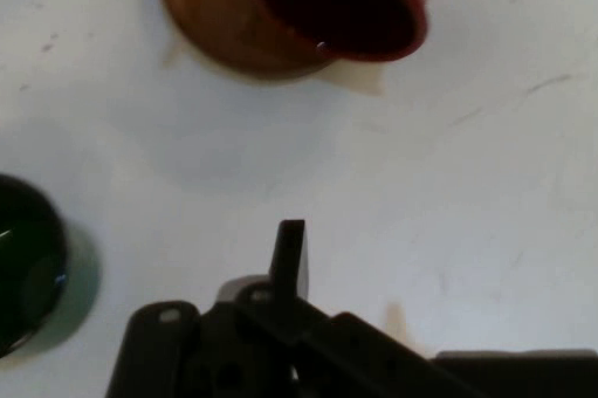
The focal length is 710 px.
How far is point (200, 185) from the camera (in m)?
0.43
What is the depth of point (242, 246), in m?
0.42
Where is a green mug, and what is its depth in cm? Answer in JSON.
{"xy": [2, 263], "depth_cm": 41.1}
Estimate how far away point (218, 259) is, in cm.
41.6
